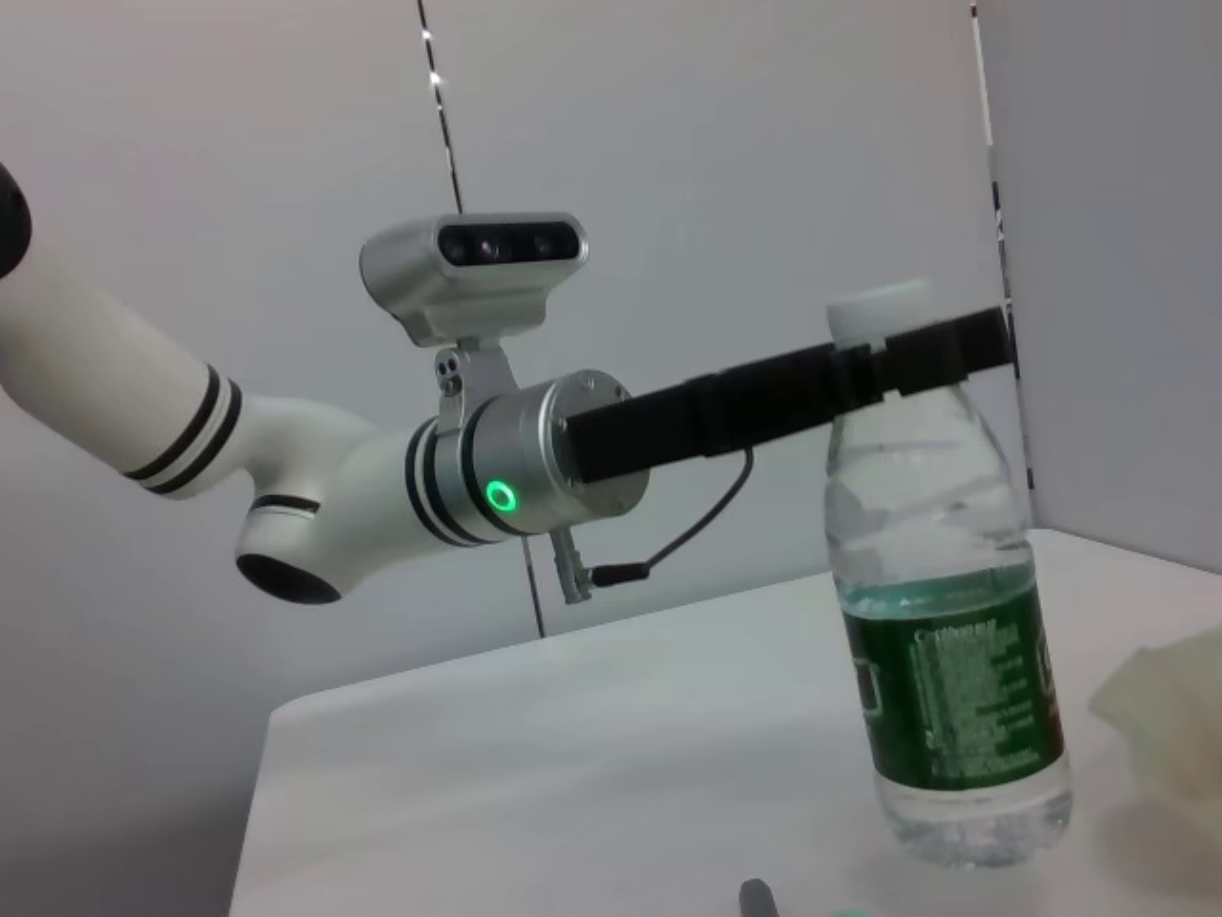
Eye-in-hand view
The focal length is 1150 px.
Let's figure out how wide the bottle at (927,524) is. (Unit: mm) Reply in plain English. -> Around 62 mm, I'd say.
How far does the bottle at (927,524) lie from the point of view of this shot, in mm? Reply in plain English. -> It's 374 mm away.
How long is it, the bottle at (927,524), in mm? Reply in plain English. -> Around 156 mm long.
